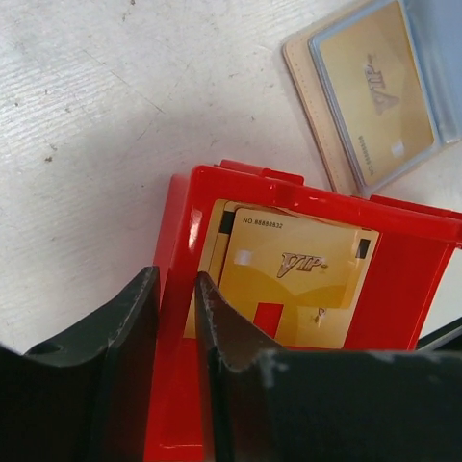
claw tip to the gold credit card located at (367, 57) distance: 169 millimetres
